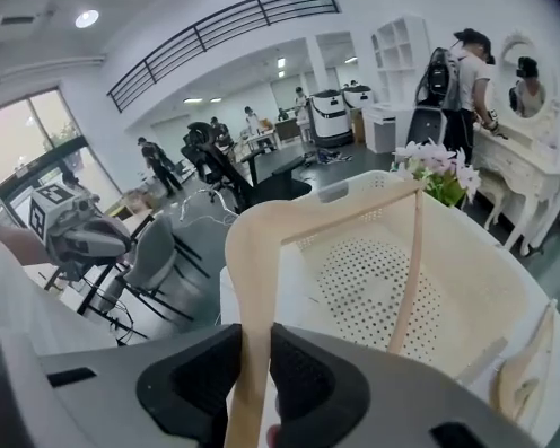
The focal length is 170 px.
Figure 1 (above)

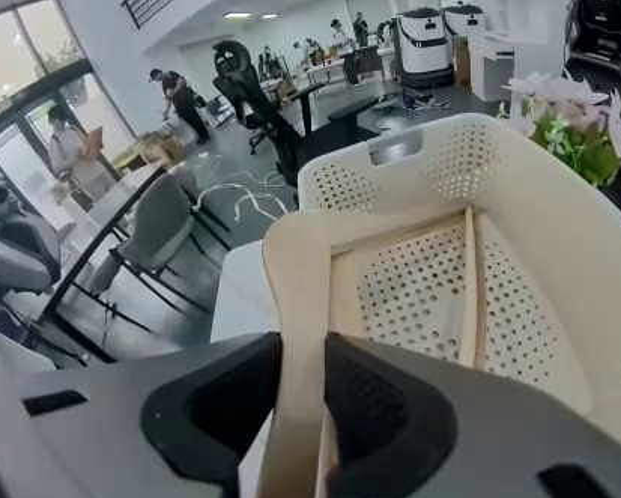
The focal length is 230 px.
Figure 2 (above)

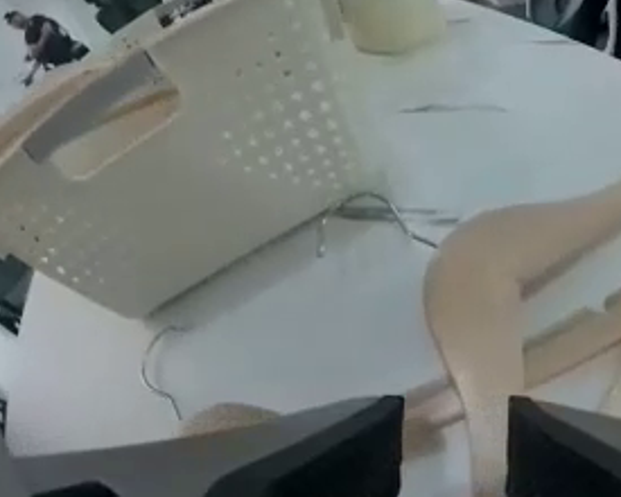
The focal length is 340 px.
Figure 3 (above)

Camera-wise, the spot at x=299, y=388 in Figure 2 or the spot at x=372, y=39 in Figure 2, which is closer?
spot at x=299, y=388 in Figure 2
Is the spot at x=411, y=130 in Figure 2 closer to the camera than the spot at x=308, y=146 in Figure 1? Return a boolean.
True
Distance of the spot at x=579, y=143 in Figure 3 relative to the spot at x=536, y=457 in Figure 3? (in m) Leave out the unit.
0.21
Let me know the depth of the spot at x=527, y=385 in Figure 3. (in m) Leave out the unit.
0.12
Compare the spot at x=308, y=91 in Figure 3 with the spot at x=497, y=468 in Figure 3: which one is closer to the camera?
spot at x=497, y=468 in Figure 3
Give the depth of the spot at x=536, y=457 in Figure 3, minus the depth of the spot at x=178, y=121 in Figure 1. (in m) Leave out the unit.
-4.25
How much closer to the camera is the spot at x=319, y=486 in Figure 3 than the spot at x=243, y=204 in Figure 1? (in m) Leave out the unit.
1.18
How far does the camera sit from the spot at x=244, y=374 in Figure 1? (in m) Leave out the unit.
0.09
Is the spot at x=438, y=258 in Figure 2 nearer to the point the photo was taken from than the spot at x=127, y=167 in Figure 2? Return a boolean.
True
